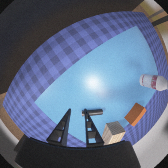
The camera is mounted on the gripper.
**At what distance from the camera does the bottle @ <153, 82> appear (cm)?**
14.6 cm

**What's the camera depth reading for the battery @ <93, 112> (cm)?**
20.5 cm

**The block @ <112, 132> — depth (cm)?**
18.2 cm

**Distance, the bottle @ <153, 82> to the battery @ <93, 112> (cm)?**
24.2 cm

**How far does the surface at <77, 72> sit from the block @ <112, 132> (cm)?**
24.3 cm

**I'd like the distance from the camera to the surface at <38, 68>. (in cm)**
18.4 cm

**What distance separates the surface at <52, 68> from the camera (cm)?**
18.8 cm

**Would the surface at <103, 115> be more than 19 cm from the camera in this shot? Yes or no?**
yes

